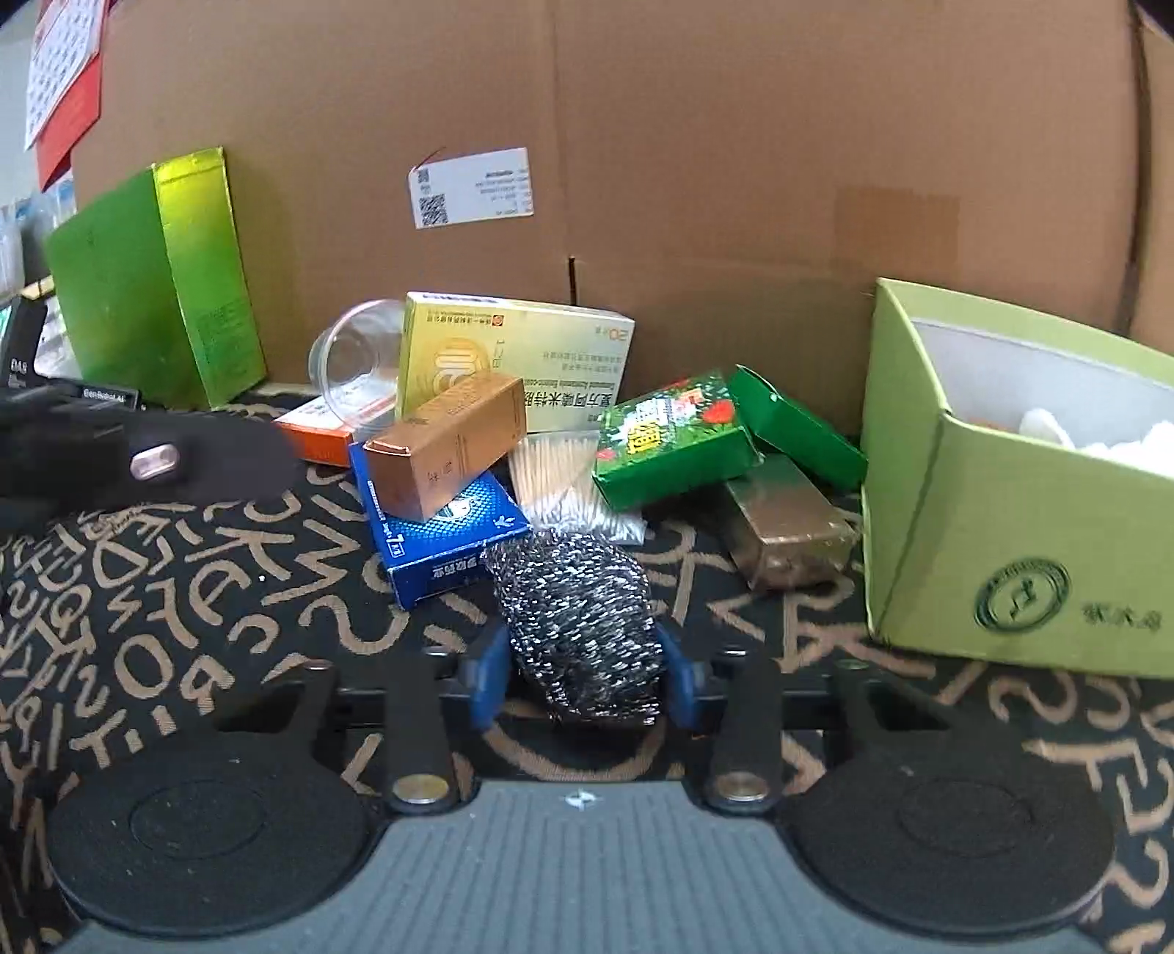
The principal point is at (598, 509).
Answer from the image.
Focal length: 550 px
Question: If the camera's axes are x right, y down, z forward, what are the coordinates of the barcode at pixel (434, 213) relative to the camera, in meters?
Answer: (-0.090, -0.172, 0.290)

